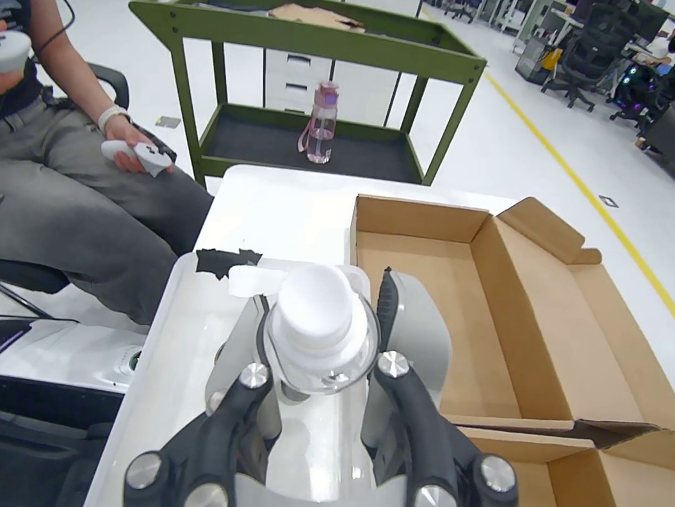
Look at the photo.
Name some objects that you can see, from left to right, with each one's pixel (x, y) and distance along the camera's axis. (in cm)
pink water bottle: [316, 140], 90.4 cm
black office chair: [585, 62], 261.7 cm

